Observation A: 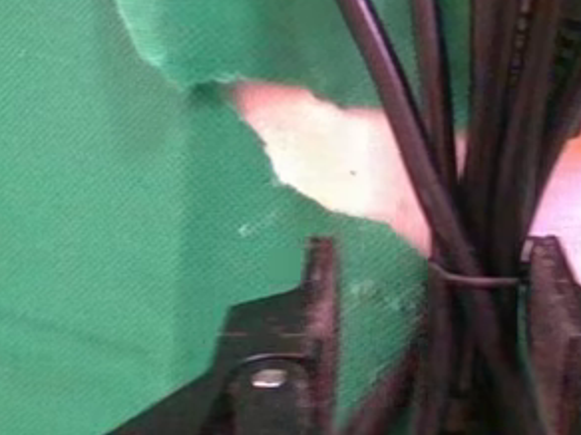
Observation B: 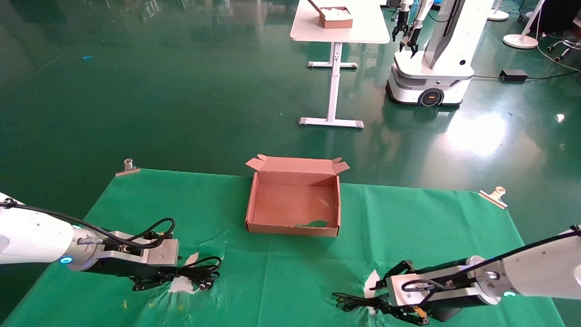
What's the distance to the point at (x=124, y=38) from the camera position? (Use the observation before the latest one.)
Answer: 19.5 cm
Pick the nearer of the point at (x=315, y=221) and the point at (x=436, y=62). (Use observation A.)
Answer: the point at (x=436, y=62)
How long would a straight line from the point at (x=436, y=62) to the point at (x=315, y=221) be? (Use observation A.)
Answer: 5.3 cm
